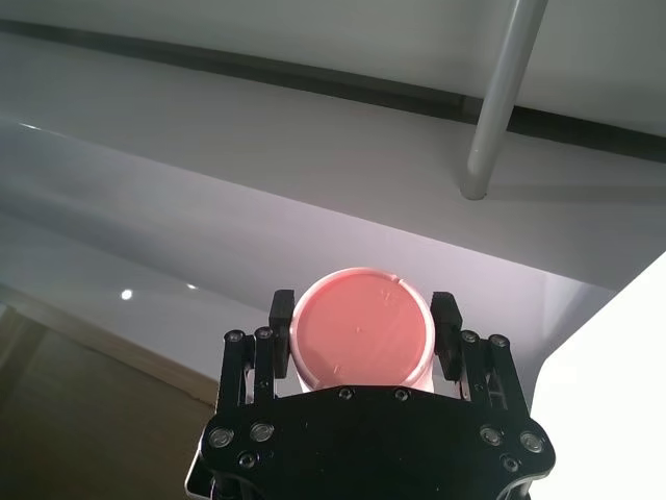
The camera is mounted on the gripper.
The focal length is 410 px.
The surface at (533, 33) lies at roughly 55.8cm from the camera.
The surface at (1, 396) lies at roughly 108.8cm from the camera.
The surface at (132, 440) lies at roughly 99.7cm from the camera.
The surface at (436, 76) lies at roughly 88.2cm from the camera.
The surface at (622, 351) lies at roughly 48.8cm from the camera.
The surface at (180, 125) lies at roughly 94.9cm from the camera.
